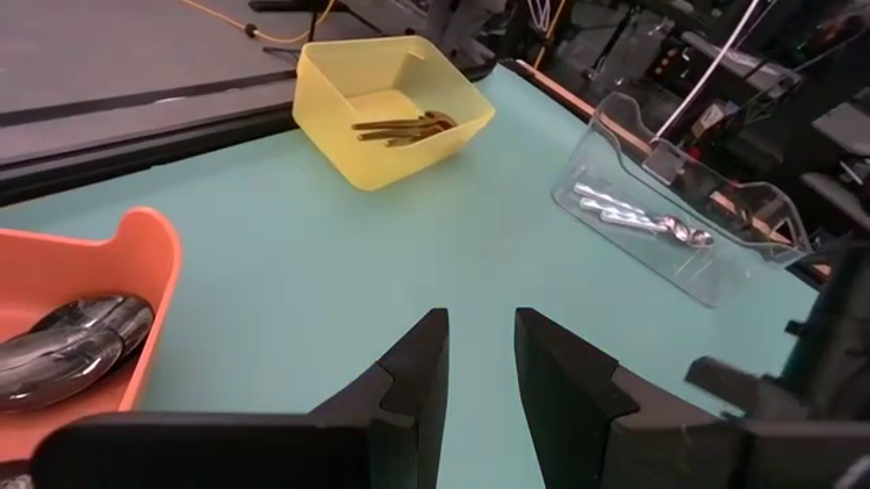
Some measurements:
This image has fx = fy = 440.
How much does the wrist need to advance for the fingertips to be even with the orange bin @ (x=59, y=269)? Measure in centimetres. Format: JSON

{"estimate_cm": 10.0}

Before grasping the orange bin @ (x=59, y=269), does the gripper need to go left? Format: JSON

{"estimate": true}

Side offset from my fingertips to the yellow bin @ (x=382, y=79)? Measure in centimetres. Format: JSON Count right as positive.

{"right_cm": -7.6}

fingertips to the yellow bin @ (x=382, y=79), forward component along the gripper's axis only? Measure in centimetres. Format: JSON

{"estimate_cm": 43.5}

